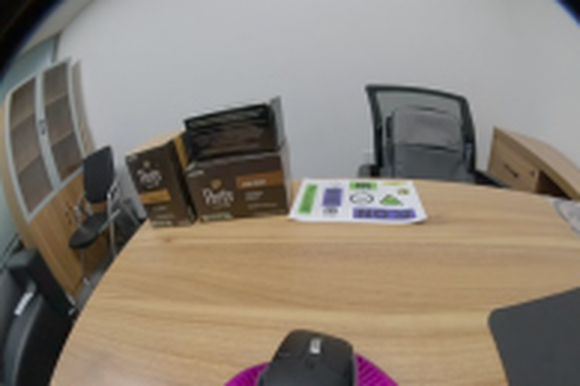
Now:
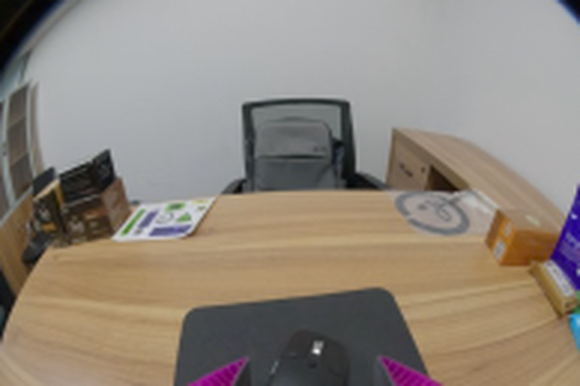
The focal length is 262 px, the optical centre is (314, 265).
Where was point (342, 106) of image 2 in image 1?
[459, 101]
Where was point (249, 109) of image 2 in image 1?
[374, 92]
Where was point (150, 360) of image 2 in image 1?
[476, 382]
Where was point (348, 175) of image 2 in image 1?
[472, 170]
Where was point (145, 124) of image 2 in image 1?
[224, 102]
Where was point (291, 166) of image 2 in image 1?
[429, 156]
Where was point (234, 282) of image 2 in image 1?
[508, 280]
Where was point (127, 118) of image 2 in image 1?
[202, 95]
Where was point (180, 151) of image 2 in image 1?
hidden
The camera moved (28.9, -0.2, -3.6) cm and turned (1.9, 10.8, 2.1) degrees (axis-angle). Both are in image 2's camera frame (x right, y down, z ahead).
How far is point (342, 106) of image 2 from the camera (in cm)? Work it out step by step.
Match in image 1: (459, 101)
Lens distortion: too large to triangulate
Estimated depth ≈ 90.8 cm
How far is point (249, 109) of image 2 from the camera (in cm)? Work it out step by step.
Match in image 1: (374, 92)
Lens distortion: too large to triangulate
Estimated depth ≈ 85.0 cm
